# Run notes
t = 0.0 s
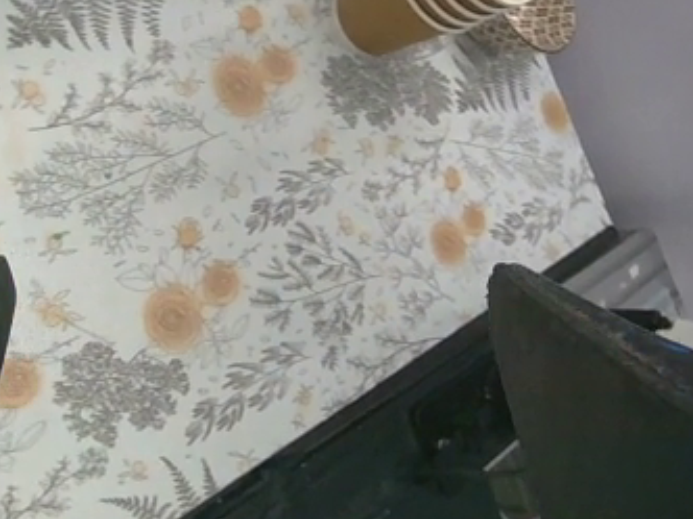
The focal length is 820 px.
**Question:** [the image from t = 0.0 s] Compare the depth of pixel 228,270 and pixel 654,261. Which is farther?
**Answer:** pixel 654,261

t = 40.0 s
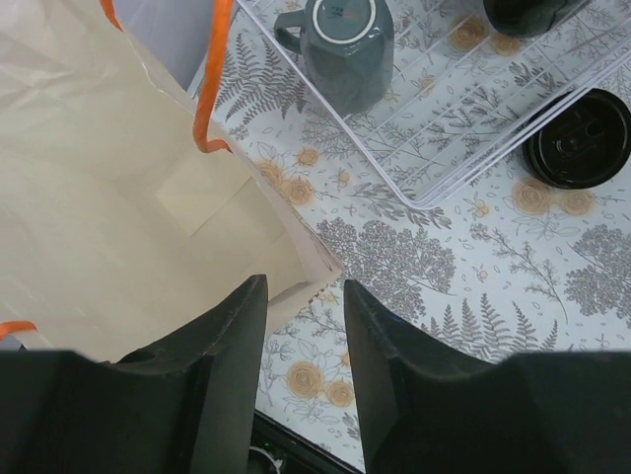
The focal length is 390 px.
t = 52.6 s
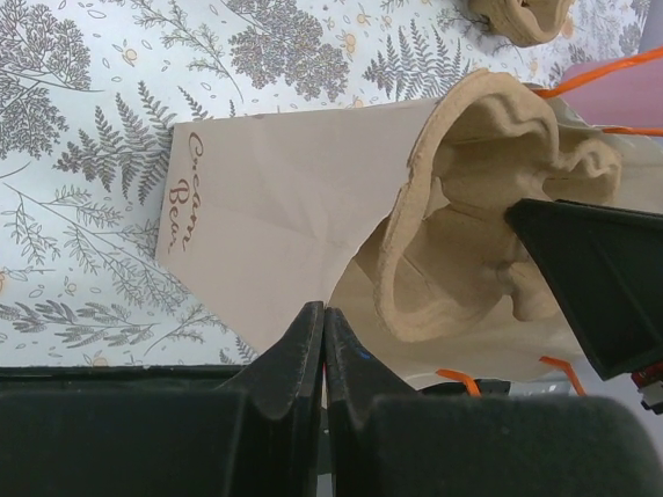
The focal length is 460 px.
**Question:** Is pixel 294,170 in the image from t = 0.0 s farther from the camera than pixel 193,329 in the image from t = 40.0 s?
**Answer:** yes

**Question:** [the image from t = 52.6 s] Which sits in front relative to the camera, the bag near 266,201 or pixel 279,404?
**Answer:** pixel 279,404

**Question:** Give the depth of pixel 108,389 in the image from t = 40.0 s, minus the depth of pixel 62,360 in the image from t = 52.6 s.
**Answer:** -30.2 cm

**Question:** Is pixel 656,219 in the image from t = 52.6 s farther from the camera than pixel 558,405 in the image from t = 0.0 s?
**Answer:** yes

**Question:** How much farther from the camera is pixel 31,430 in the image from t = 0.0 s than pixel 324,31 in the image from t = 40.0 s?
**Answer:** 15.1 cm

